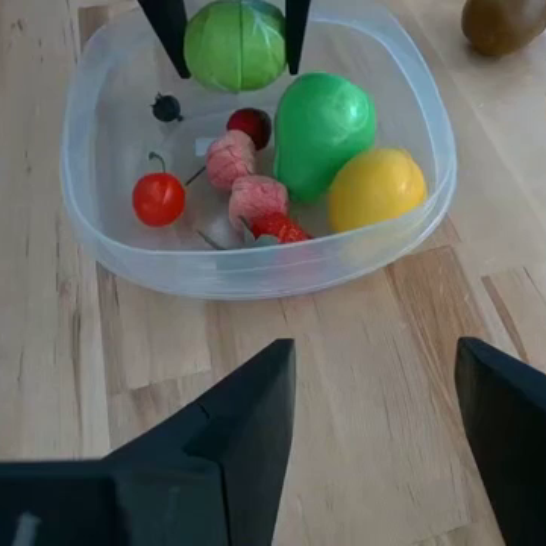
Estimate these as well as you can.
Query: To hide the yellow lemon, which half of the photo should you cover, the left or right?
Result: right
Query: When the yellow lemon is dragged toward the photo's centre, which side of it leads, right or left?
Result: left
